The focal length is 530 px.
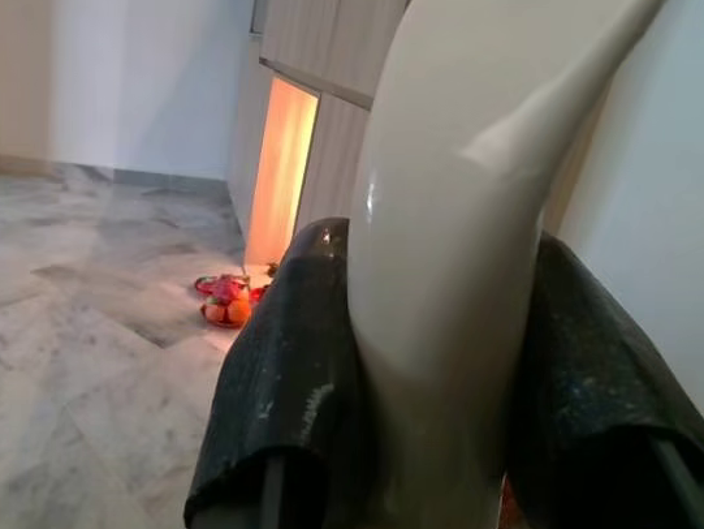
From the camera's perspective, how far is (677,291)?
85.4cm

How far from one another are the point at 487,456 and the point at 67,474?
1.131 metres

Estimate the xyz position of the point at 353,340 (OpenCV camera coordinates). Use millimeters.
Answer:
(0, 9, 66)

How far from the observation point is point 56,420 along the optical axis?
110.3 cm

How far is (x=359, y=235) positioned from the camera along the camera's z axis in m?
0.062

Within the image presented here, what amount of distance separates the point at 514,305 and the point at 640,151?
39.41 inches

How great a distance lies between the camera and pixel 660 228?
0.878 meters

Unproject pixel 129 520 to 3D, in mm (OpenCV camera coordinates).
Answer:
(-387, 444, 932)

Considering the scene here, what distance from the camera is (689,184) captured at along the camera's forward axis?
842 millimetres

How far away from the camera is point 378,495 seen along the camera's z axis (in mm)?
68

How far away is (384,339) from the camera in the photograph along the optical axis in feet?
0.205

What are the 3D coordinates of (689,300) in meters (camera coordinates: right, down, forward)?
(0.530, 0.056, 0.840)

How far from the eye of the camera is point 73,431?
1.084 metres

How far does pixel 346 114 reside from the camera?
1028mm
